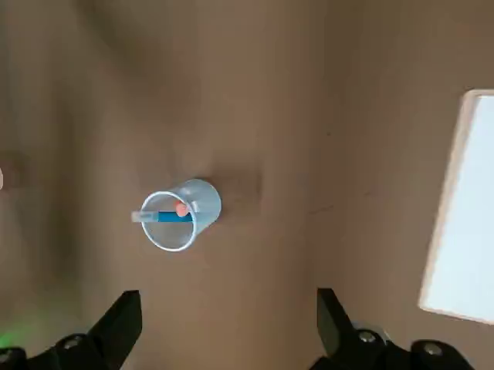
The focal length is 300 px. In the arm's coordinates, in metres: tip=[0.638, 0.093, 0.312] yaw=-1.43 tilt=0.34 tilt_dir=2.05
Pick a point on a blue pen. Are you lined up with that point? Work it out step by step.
Blue pen: pixel (140, 216)
Where the gripper would land: (308, 178)
Gap right in the image ≈ -0.225 m
Gap up in the image ≈ -0.048 m
Image right, in the arm's axes = (cos(yaw), sin(yaw)) = (cos(-1.43), sin(-1.43)) = (0.140, -0.990)
Image up, in the arm's axes = (-sin(yaw), cos(yaw)) = (0.990, 0.140)
Move = gap right × image right + gap up × image up = -0.225 × (0.140, -0.990) + (-0.048) × (0.990, 0.140) = (-0.079, 0.216) m
New position = tip + move = (0.638, 0.093) + (-0.079, 0.216) = (0.559, 0.309) m
Distance to move = √((-0.079)² + 0.216²) = 0.230 m
Lined up (within 0.02 m)? 0.230 ≥ 0.02, so no
